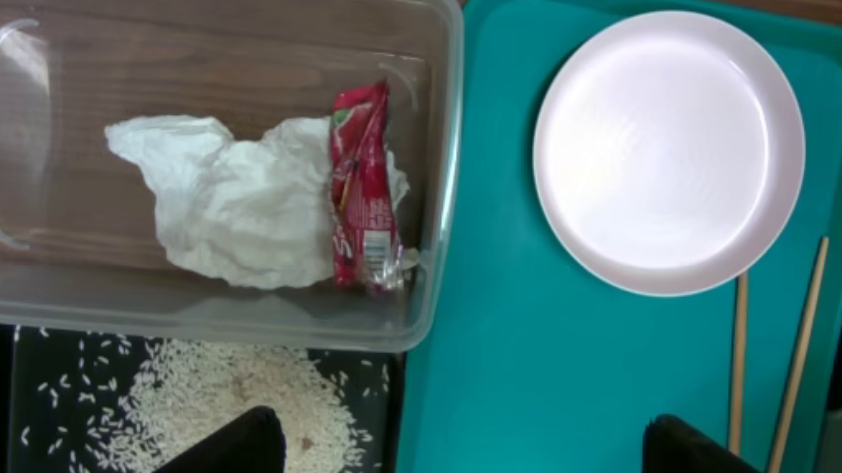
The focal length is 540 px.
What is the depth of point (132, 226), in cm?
35.2
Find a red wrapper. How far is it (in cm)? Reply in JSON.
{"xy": [368, 248], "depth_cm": 32.2}
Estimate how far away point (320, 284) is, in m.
0.342
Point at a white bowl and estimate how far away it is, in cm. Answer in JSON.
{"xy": [671, 131], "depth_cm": 37.1}
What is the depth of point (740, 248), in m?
0.373
